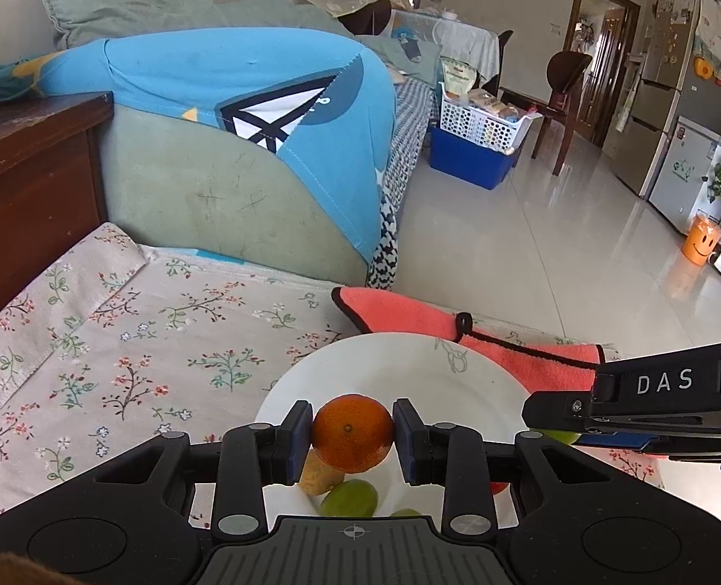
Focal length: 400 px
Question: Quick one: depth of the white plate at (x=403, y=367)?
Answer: 29.3 cm.

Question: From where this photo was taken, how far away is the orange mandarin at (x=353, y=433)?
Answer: 13.0 cm.

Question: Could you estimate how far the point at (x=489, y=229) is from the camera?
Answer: 132.9 cm.

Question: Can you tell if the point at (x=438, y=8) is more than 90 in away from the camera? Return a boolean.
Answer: True

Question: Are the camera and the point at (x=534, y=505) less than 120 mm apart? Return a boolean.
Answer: True

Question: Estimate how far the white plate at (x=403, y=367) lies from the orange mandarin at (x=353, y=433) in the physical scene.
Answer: 16.7 cm.

